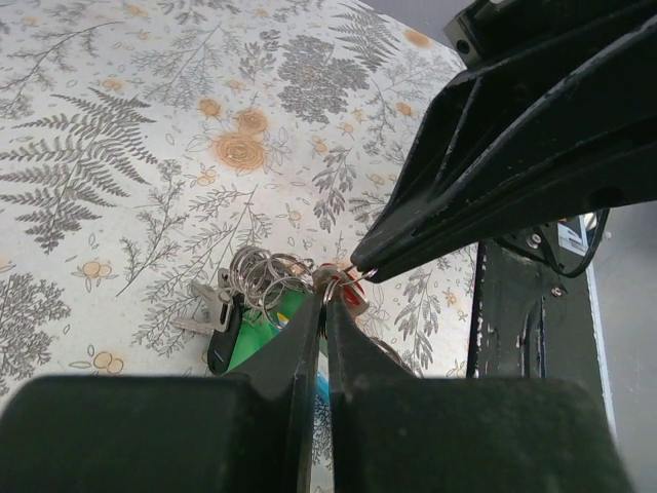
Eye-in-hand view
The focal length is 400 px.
To avoid the dark fob at (221, 346), the gripper should sidestep right.
For the silver key at (218, 311) to end up where the dark fob at (221, 346) is, the camera-frame move is 0.003 m to the right, 0.020 m down and 0.004 m back.
